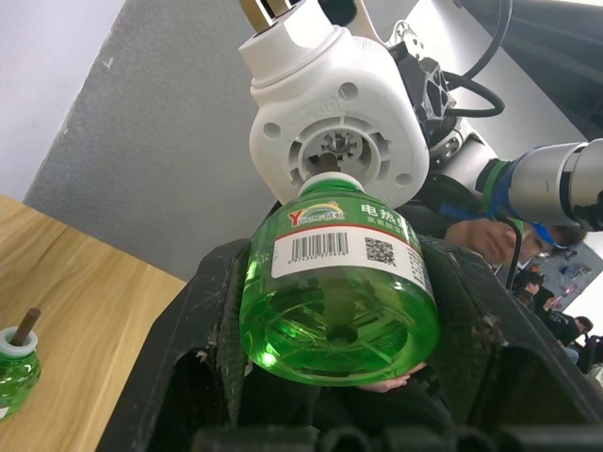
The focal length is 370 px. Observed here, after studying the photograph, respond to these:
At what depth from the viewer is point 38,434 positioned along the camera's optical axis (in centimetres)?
23.3

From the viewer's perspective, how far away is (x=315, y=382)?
3.49 inches

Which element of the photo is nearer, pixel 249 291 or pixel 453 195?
pixel 249 291

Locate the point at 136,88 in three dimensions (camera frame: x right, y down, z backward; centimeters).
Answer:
(-26.5, -21.3, -59.2)

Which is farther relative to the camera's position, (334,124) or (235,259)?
(334,124)

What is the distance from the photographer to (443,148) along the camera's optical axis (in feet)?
1.05

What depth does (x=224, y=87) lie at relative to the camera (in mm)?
630

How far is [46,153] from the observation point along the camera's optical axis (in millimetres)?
586

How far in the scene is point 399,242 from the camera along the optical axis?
0.240 ft

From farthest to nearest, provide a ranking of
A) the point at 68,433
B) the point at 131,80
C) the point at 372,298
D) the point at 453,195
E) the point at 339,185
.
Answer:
the point at 131,80, the point at 453,195, the point at 68,433, the point at 339,185, the point at 372,298

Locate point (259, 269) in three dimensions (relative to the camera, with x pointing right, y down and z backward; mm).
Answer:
(-8, 9, -74)

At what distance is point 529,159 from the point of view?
0.970 ft

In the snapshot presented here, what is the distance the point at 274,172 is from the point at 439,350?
2.94 inches

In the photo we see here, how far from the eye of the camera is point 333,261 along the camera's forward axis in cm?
6.6

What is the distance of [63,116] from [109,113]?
0.214ft

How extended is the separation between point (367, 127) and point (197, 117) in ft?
1.92

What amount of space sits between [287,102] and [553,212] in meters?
0.25

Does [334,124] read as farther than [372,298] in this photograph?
Yes

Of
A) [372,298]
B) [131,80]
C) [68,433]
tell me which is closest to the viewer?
[372,298]

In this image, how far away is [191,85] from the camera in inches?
24.14

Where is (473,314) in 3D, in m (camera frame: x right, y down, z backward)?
(0.029, 0.016, -0.063)

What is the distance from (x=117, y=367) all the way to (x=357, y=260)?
323mm

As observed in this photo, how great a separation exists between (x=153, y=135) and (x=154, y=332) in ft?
2.10
